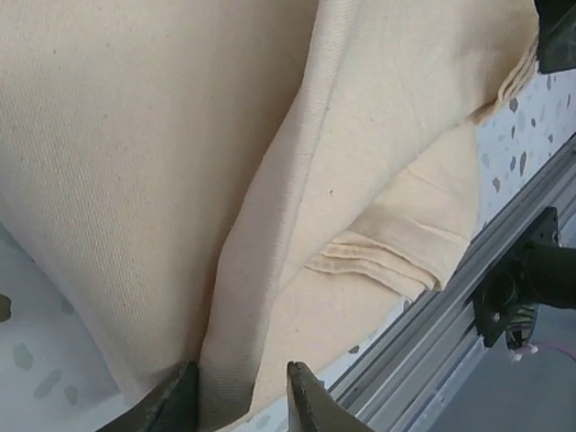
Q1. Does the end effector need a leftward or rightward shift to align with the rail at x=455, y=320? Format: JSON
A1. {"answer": "right"}

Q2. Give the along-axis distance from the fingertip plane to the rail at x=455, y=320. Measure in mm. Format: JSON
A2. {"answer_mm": 205}

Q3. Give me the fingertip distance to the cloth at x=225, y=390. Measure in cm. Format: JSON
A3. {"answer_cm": 1.3}

